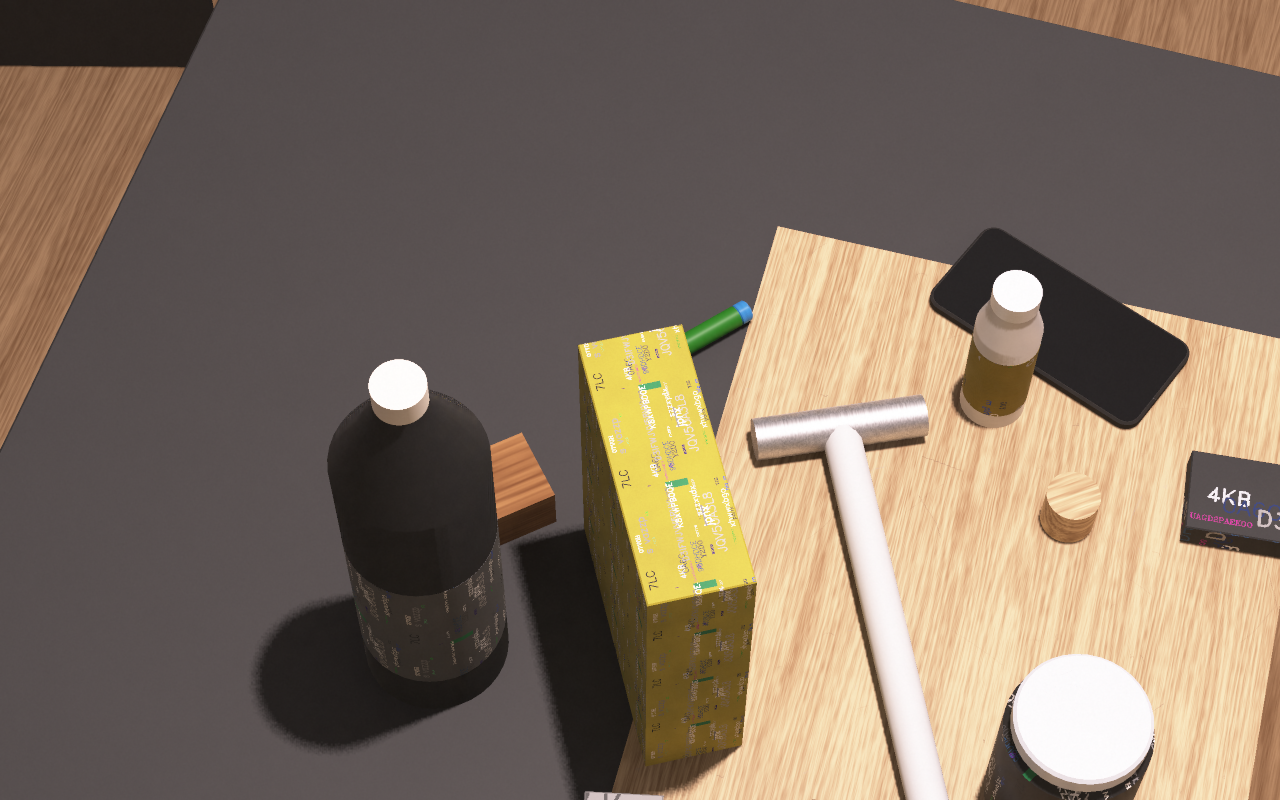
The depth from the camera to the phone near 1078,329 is 1.72 meters.
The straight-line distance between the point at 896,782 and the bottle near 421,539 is 0.35 meters.
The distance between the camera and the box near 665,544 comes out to 1.40 meters.
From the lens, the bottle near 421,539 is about 1.40 meters away.
